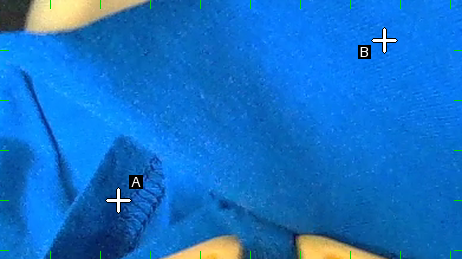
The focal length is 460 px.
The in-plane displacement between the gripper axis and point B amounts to 0.9 inches to the right and 1.6 inches up.
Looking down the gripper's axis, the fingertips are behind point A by 0.9 inches.
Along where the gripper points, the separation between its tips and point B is 0.6 inches.
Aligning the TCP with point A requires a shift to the left.
